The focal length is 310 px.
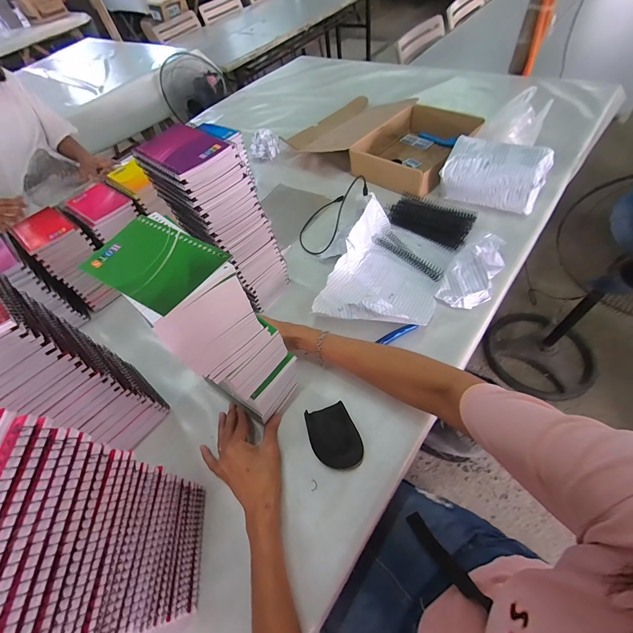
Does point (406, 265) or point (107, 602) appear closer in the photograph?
point (107, 602)

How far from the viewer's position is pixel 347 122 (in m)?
1.010

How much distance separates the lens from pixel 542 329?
49.57 inches

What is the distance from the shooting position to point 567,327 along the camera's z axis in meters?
1.226

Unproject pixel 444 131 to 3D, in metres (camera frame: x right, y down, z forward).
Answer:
(0.336, -0.486, 0.815)

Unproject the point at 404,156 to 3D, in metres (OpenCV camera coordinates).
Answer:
(0.231, -0.420, 0.814)

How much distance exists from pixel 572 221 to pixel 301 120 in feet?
3.209

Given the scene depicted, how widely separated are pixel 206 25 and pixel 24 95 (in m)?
1.821

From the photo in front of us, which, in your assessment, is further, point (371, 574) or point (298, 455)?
point (371, 574)

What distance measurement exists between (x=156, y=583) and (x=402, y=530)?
0.384 m

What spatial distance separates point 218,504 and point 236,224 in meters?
0.389

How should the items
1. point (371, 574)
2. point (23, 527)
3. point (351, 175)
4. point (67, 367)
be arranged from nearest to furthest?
point (23, 527) → point (67, 367) → point (371, 574) → point (351, 175)

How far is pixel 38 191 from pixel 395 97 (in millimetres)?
1175

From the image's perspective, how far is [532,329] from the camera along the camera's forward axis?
1.308 metres

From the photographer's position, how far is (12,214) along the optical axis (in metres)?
0.768

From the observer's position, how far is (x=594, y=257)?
834 mm

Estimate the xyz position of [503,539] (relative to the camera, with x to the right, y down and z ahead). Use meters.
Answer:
(0.282, 0.336, 0.469)

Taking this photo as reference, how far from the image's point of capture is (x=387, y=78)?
42.87 inches

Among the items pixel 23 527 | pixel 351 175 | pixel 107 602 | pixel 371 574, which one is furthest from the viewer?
pixel 351 175

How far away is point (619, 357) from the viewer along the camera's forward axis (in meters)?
1.158

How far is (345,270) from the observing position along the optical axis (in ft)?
1.962

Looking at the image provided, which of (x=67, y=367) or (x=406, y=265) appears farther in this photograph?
(x=406, y=265)

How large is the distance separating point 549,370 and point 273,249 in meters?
1.135
